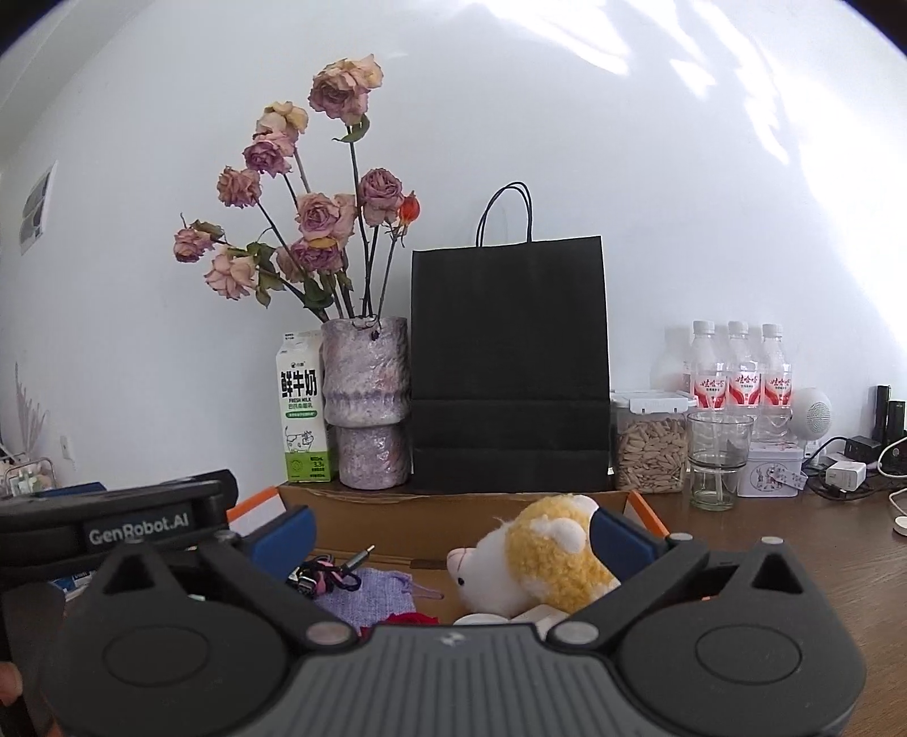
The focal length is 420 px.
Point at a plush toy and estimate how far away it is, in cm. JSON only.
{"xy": [537, 559], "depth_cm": 22.4}
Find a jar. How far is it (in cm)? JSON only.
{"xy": [650, 420], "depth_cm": 48.5}
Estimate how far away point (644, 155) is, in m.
0.521
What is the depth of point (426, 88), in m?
0.575
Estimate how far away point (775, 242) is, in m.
0.490
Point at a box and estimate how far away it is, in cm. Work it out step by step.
Location: (300, 375)
Edges: (296, 333), (311, 481)
Apparent span = √((311 − 296)² + (481 − 333)²) = 149 px
True span ≈ 23.1 cm
Depth = focal length × true span ÷ apparent span = 420 × 23.1 ÷ 149 = 65.1 cm
